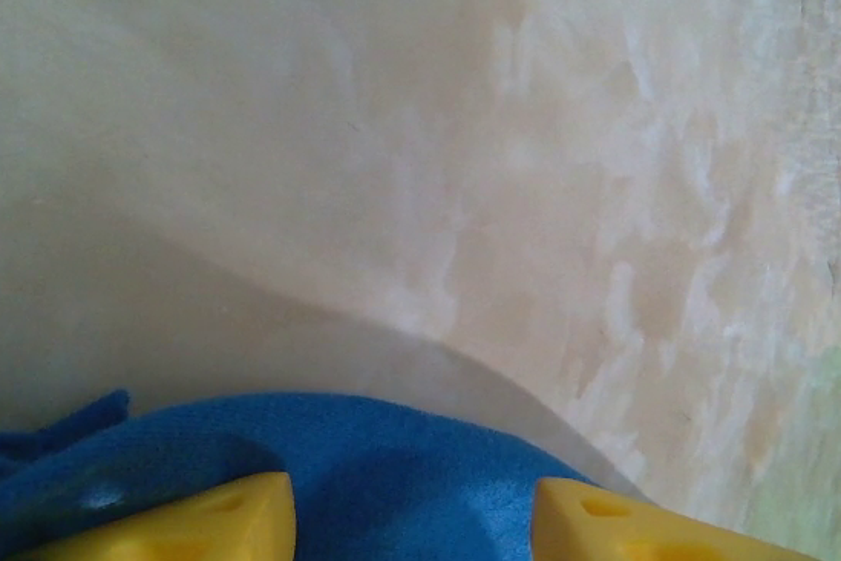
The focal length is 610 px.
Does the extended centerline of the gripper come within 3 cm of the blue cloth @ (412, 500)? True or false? true
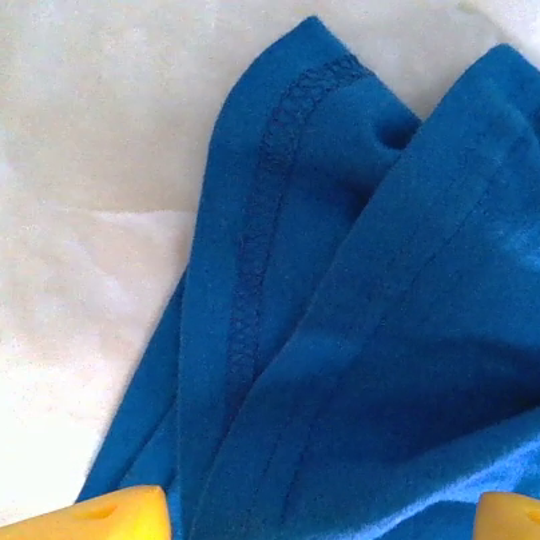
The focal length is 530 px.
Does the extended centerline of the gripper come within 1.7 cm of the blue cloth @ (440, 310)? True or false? false
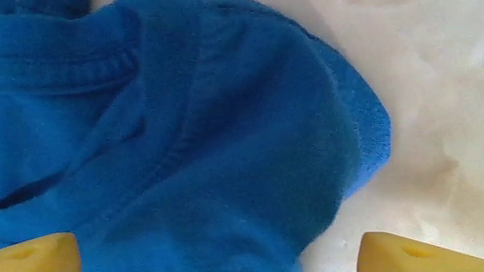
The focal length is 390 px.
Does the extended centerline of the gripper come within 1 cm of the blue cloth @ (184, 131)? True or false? false
